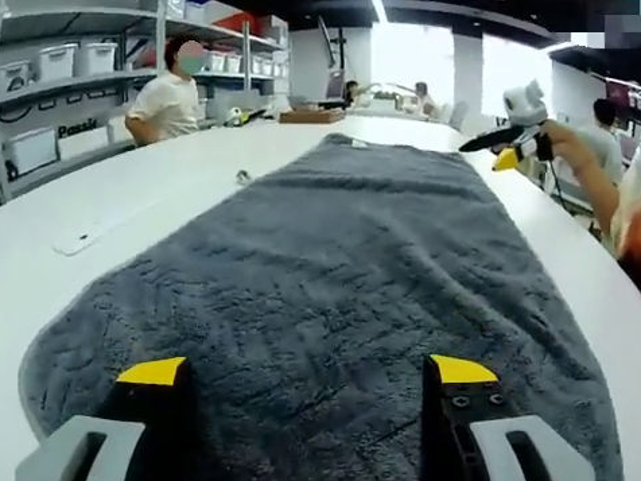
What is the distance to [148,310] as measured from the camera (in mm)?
140

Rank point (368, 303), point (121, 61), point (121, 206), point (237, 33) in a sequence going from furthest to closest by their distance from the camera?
point (237, 33) > point (121, 61) > point (121, 206) > point (368, 303)

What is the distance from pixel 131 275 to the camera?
169 mm

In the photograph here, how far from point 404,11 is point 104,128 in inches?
225.48

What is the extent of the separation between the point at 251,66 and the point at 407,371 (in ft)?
13.482

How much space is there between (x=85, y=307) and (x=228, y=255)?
0.363ft

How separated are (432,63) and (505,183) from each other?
5.842 m

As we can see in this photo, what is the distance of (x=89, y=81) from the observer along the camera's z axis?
1.269m

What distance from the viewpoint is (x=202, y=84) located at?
3268 millimetres

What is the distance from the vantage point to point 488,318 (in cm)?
13.8

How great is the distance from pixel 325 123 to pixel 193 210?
1108 mm

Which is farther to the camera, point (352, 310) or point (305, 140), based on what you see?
point (305, 140)

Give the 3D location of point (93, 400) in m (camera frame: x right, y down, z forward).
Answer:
(-0.099, 0.073, 0.081)

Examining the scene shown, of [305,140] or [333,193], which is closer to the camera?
[333,193]

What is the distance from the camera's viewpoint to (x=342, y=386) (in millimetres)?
108

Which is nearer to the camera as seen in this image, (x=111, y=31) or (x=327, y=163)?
(x=327, y=163)

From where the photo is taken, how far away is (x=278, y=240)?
220 mm

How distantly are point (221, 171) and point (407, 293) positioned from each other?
385 millimetres

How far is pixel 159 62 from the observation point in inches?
69.86

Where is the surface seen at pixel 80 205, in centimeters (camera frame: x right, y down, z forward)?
(-37.5, -5.4, 32.7)

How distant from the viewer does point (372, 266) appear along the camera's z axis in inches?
7.45

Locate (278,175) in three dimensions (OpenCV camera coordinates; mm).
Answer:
(-57, -88, 379)

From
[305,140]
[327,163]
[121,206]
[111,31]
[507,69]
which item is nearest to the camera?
[121,206]
